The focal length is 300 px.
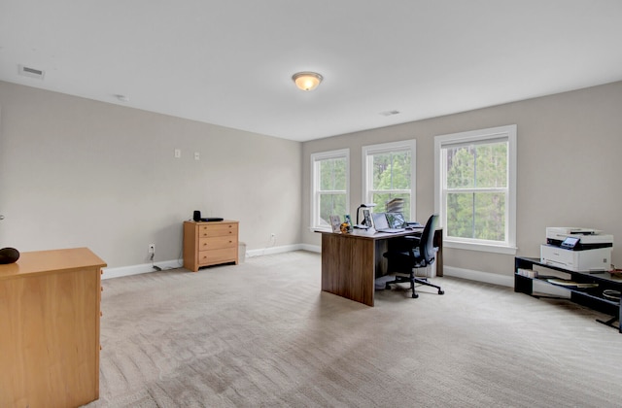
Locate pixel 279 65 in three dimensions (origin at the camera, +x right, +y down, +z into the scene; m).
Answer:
(-0.31, -1.34, 2.93)

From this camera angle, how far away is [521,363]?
6.97 ft

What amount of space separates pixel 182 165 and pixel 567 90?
5301 mm

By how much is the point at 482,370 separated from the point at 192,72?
11.7ft

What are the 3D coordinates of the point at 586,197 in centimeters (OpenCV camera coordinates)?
(310, -7, 341)

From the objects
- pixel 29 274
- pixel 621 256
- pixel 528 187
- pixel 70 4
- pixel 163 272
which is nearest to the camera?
pixel 29 274

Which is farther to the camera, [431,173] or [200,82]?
[431,173]

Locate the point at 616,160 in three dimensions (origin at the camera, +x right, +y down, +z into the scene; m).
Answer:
(3.25, -0.46, 3.22)

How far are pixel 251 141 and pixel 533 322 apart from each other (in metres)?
5.00

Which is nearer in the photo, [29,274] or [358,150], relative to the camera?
[29,274]

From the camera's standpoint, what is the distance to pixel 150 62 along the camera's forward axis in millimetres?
2887

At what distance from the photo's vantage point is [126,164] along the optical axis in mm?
4355

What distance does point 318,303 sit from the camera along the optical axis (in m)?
3.31

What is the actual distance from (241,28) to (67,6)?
1.15 meters

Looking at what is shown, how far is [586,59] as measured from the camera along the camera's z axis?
274 cm

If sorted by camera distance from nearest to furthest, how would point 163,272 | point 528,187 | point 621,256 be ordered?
point 621,256 → point 528,187 → point 163,272

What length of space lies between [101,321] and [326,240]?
2.39 meters

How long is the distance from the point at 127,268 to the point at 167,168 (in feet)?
5.22

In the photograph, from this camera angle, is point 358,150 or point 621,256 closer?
point 621,256

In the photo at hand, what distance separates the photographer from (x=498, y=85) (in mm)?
3365

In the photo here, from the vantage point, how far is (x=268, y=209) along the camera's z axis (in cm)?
618

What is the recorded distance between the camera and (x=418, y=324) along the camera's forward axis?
2764mm

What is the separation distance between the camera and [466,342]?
2438 millimetres
